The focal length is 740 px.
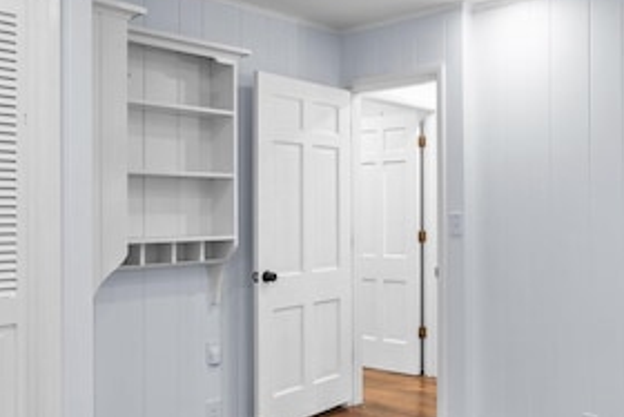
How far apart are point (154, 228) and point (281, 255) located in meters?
0.77

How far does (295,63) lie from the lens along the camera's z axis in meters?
4.88

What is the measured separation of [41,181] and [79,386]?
782 mm

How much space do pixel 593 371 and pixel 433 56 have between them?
6.83ft

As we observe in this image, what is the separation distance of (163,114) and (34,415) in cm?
185

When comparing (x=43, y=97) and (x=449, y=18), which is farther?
(x=449, y=18)

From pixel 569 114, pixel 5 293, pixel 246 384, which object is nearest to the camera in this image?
pixel 5 293

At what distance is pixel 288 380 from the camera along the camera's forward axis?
181 inches

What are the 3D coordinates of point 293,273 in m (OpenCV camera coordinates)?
(-0.10, 0.40, 4.64)

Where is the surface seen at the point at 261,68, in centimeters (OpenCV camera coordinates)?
(-27, -83, 470)

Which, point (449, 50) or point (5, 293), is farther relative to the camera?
point (449, 50)

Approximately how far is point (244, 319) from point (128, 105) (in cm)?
138

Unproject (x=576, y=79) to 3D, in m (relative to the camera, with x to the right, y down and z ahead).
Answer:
(1.39, -0.69, 3.78)

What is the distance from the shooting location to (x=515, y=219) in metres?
4.06

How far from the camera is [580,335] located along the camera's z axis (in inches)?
146

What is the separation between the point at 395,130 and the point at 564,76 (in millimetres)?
2545

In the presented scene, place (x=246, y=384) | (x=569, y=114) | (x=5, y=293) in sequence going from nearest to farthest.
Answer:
(x=5, y=293) < (x=569, y=114) < (x=246, y=384)

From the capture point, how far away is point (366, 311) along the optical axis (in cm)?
645

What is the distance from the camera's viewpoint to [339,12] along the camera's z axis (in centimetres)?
468

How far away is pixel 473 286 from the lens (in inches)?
167

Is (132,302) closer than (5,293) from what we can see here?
No

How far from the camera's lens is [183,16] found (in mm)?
4363

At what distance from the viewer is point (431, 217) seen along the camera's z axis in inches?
239
